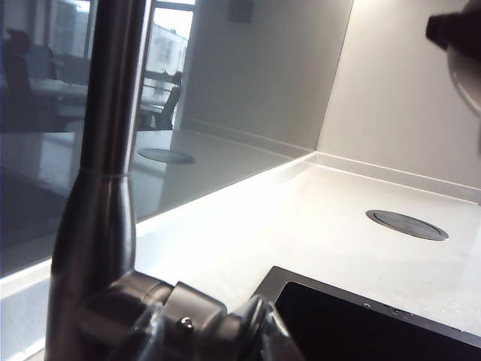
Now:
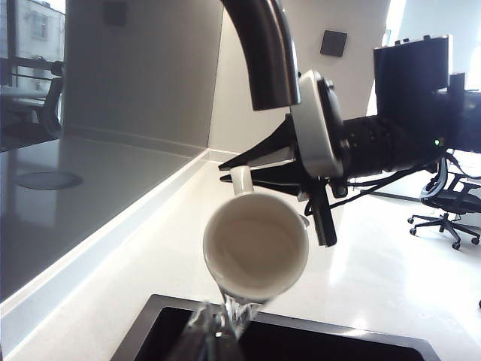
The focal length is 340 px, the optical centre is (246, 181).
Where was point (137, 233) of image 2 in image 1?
[250, 210]
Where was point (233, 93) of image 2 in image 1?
[351, 94]
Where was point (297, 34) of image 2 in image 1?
hidden
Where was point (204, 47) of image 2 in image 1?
[330, 38]
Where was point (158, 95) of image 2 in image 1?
[287, 69]
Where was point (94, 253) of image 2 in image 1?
[213, 212]
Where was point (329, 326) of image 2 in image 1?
out of view
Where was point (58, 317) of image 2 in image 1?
[175, 265]
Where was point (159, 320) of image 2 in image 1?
[285, 293]
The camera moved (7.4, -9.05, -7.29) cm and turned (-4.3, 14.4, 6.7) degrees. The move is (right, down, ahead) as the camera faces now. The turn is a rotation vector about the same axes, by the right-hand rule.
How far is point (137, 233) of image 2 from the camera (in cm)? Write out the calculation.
Same point in image 1: (250, 210)
Lens distortion: small
Corrected for the turn = (250, 210) rotated by (4.3, -14.4, -6.7) degrees = (165, 189)
Parallax in y = 189 - 233 = -44 px
Pixels from centre = 189 - 181 = 8 px
Depth = (focal length * move down - pixels from centre * move ahead) / parallax = (340 * (-9.05) - 8 * (-7.29)) / (-44) = (-3077 - (-58.32)) / (-44) = -3018.68 / (-44) = 68.6 cm
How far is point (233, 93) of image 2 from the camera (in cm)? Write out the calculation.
Same point in image 1: (351, 94)
Lens distortion: small
Corrected for the turn = (351, 94) rotated by (4.3, -14.4, -6.7) degrees = (252, 64)
Parallax in y = 64 - 93 = -29 px
Pixels from centre = 64 - 181 = -117 px
Depth = (focal length * move down - pixels from centre * move ahead) / parallax = (340 * (-9.05) - (-117) * (-7.29)) / (-29) = (-3077 - 852.93) / (-29) = -3929.93 / (-29) = 135.5 cm
